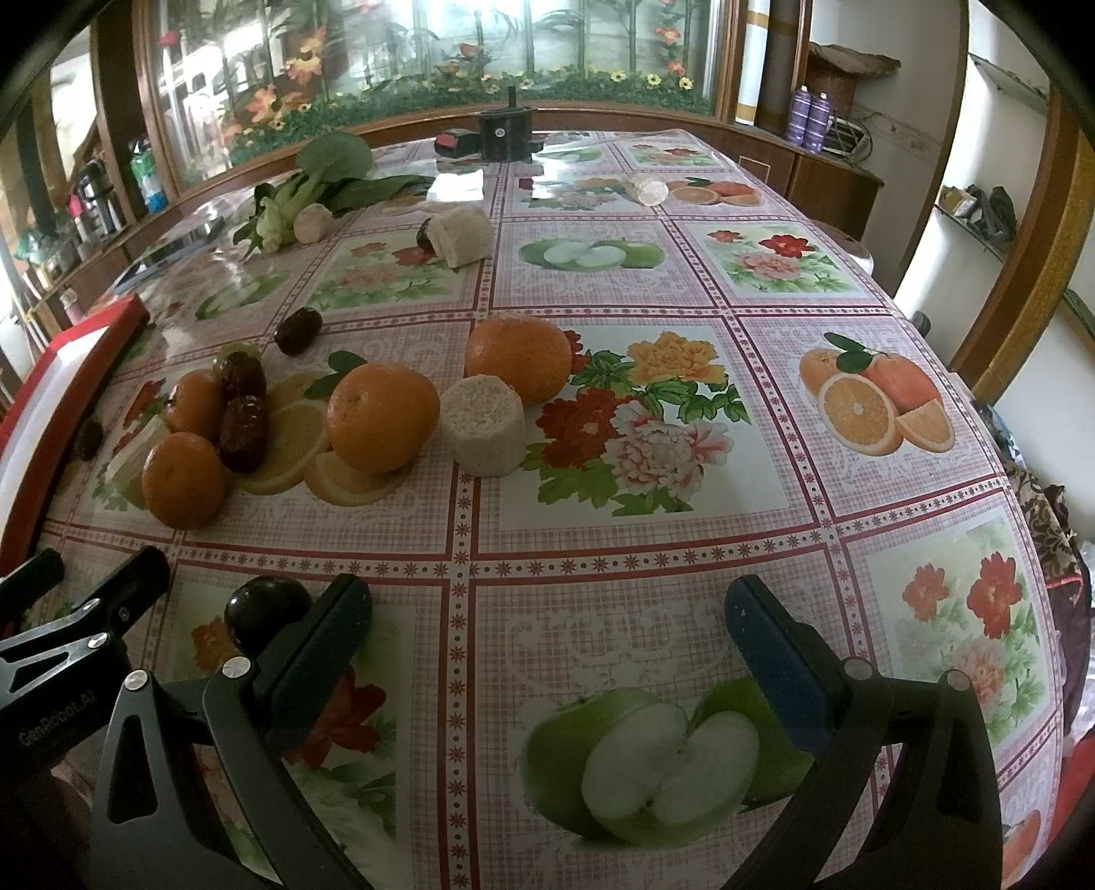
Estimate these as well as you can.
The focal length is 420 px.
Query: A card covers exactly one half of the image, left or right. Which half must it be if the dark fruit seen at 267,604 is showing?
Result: Right.
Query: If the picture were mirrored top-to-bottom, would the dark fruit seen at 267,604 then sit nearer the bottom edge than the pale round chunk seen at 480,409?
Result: No.
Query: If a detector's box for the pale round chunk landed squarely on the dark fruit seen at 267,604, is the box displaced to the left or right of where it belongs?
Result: Left.
